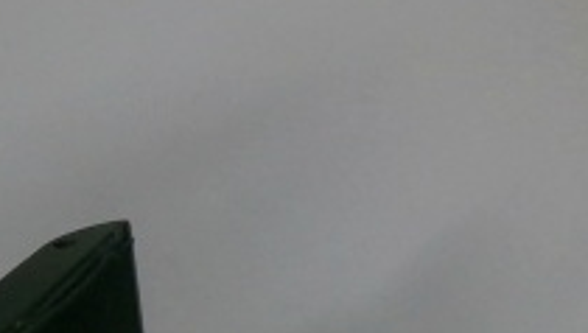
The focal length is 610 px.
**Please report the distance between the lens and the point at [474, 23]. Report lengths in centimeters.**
It's roughly 22 cm from the lens.

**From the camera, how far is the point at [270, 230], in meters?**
The camera is 0.16 m from the point at [270, 230].

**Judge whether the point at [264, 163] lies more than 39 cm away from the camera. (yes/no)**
No.

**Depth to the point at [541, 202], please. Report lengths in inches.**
Roughly 7 in from the viewpoint.

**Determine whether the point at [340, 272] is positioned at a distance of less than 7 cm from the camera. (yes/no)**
No.

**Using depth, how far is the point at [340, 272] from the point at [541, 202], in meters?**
Somewhere around 0.06 m.

